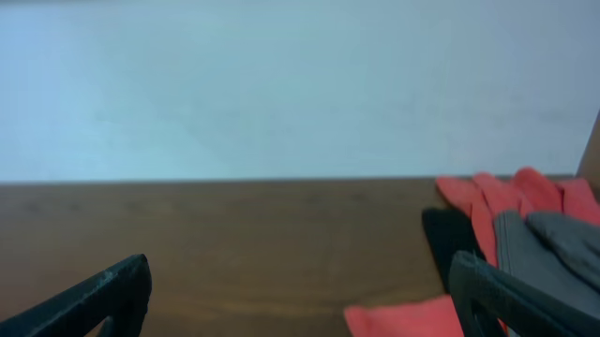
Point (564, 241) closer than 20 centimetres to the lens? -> No.
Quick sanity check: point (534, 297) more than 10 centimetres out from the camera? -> No.
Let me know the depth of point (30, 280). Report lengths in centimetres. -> 38.3 centimetres.
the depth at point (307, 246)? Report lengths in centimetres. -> 43.1 centimetres.
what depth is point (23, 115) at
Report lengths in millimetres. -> 605 millimetres.
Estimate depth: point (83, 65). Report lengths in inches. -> 22.1 inches.
